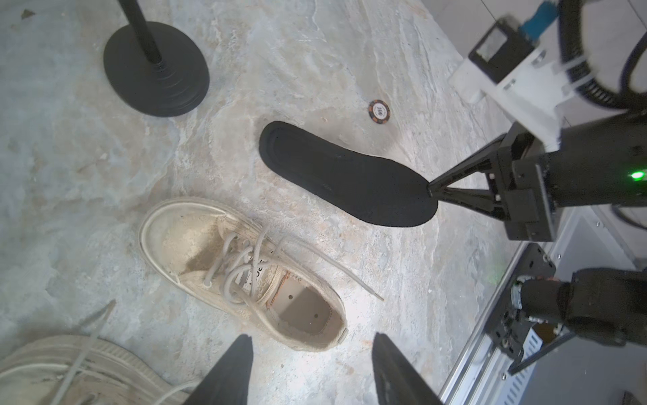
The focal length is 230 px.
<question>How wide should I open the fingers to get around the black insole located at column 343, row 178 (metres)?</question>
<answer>0.080 metres</answer>
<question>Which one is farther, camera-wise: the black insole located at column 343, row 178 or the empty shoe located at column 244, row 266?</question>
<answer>the black insole</answer>
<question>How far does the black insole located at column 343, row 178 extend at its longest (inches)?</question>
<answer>9.6 inches</answer>
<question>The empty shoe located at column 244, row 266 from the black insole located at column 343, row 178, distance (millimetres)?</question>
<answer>180 millimetres</answer>
